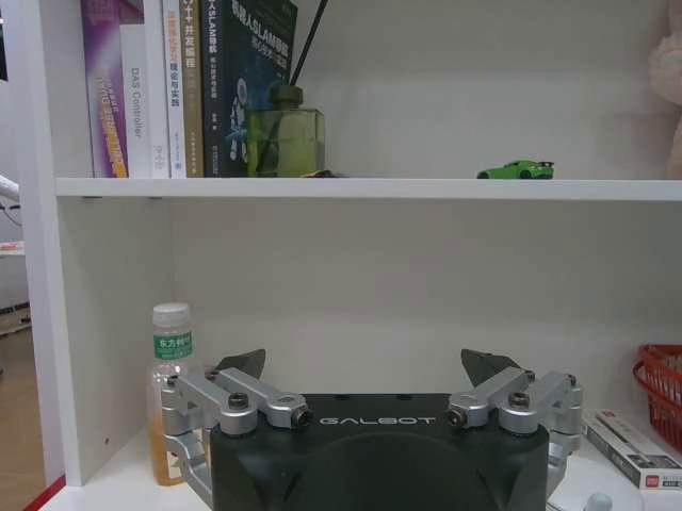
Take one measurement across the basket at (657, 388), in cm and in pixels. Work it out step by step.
Physical size: about 12.1 cm
Edge pixels: (657, 345), (657, 430)
Apparent size = 430 - 345 = 85 px
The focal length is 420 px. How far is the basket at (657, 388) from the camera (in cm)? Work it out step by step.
Distance = focal length * physical size / apparent size = 420 * 12.1 / 85 = 59.8 cm
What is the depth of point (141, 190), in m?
0.42
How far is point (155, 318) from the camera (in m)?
0.47
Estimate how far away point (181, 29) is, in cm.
44.6
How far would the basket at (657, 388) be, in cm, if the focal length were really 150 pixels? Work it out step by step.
Distance = focal length * physical size / apparent size = 150 * 12.1 / 85 = 21.4 cm
